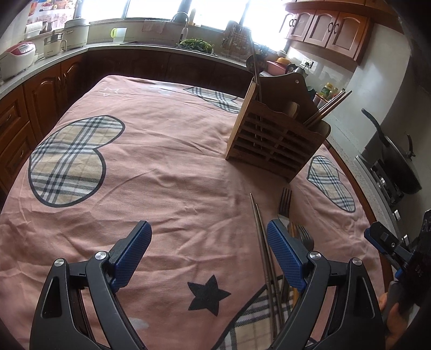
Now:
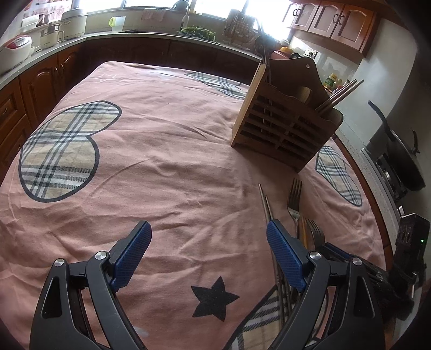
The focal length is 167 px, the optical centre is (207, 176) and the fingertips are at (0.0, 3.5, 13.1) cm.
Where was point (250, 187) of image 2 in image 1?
[242, 196]
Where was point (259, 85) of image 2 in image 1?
[249, 103]
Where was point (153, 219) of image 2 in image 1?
[154, 224]
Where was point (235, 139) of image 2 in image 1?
[229, 153]
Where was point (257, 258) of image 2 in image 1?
[247, 259]
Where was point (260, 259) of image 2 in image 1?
[251, 261]
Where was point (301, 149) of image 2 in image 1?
[291, 160]
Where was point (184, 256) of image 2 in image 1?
[181, 256]
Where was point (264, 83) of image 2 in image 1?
[254, 101]
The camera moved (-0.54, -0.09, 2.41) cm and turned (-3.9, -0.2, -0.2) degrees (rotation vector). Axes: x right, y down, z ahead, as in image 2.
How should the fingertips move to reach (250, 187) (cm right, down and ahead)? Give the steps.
Match in image 1: (242, 196)
Lens distortion: small
Corrected for the turn = (242, 196) rotated by (3.9, 0.2, 0.2) degrees = (242, 185)
Parallax in x = 242 - 250 = -8 px, too small to triangulate
Estimated depth ≈ 21.5 cm
Right of the camera ≈ 5.7 cm
Down from the camera ≈ 1.4 cm
From the fingertips = (right, down, depth) - fingertips = (5.7, 1.4, 21.5) - (0.0, 3.5, 13.1) = (5.7, -2.1, 8.4) cm
Between the fingers? no
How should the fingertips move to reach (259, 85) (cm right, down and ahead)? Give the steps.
Match in image 1: (249, 103)
Lens distortion: too large to triangulate
Estimated depth ≈ 18.2 cm
Right of the camera ≈ 6.6 cm
Down from the camera ≈ -11.6 cm
From the fingertips = (right, down, depth) - fingertips = (6.6, -11.6, 18.2) - (0.0, 3.5, 13.1) = (6.6, -15.1, 5.1) cm
Between the fingers? no
